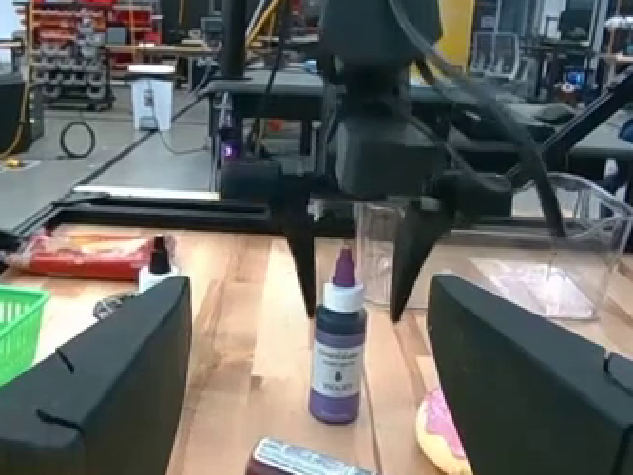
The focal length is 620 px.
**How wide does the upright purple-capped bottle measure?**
3.2 centimeters.

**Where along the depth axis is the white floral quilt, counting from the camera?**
This photo doesn't show any white floral quilt.

